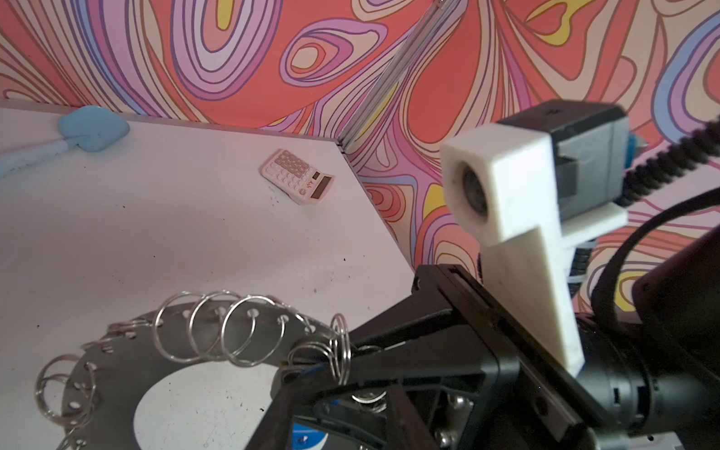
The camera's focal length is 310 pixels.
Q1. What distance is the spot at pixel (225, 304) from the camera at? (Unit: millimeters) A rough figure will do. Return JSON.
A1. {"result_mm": 109}

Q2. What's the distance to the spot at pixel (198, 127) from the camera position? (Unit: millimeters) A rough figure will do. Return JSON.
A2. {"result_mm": 629}

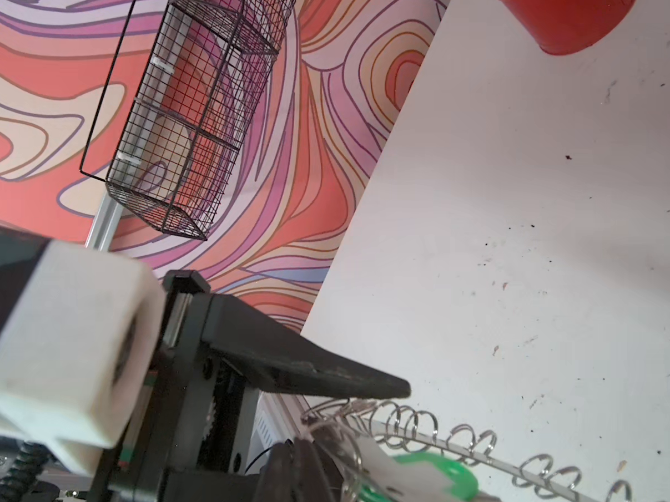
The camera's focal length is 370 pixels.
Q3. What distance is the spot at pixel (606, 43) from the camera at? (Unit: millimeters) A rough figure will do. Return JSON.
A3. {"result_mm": 420}

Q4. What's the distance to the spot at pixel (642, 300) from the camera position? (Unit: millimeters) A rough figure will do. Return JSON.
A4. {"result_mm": 334}

